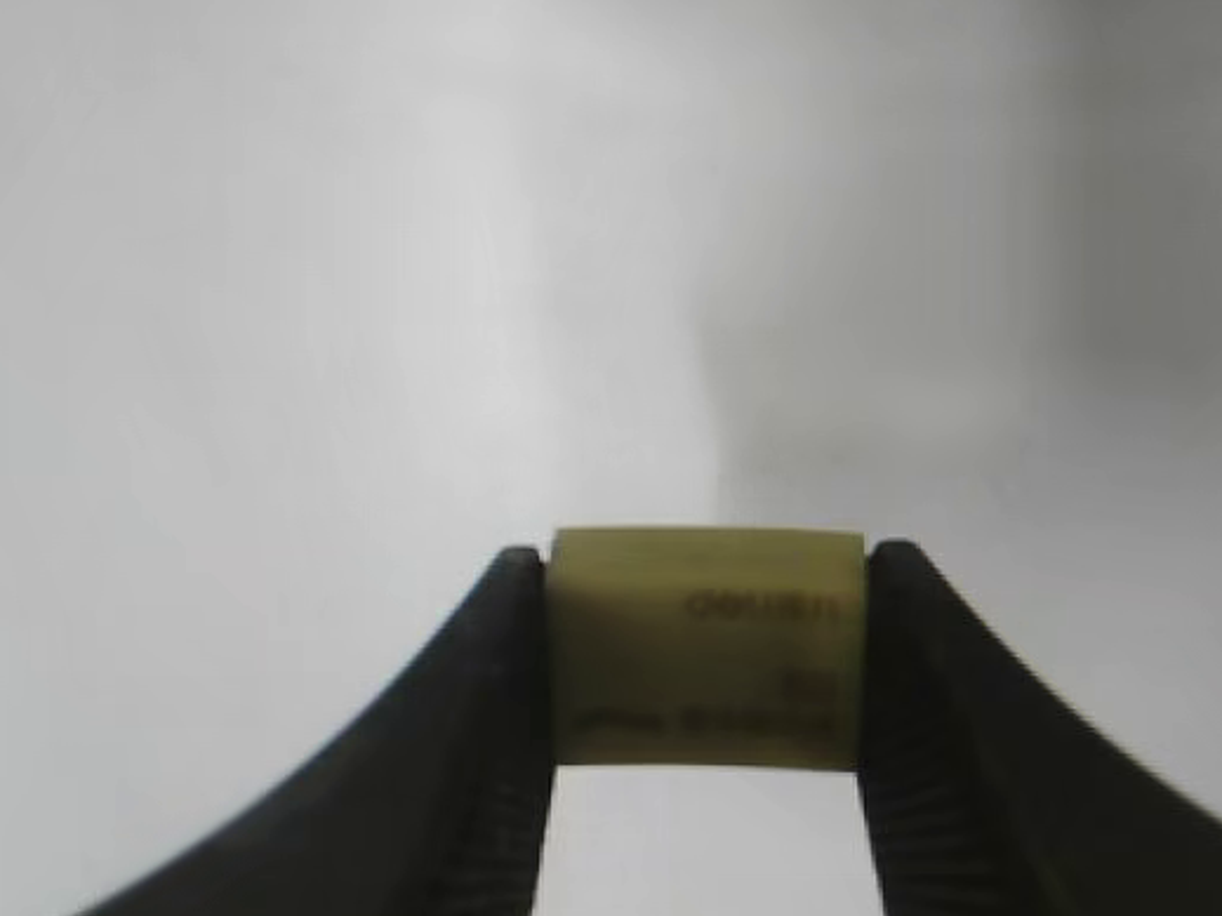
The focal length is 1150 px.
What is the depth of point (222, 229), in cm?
17.0
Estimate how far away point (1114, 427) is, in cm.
17.0
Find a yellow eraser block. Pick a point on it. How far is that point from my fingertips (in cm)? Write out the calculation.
Where the fingertips would meet: at (712, 637), depth ≈ 12.1 cm
Yellow eraser block: at (705, 644), depth ≈ 10.6 cm
Ahead = object depth - fingertip depth = 10.6 - 12.1 = -1.5 cm
Right of the fingertips ≈ -0.1 cm
Down from the fingertips ≈ -0.3 cm
Straight-line distance = √(ahead² + right² + down²) = √((-1.5)² + (-0.1)² + (-0.3)²) = 1.5 cm
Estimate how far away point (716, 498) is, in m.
0.179
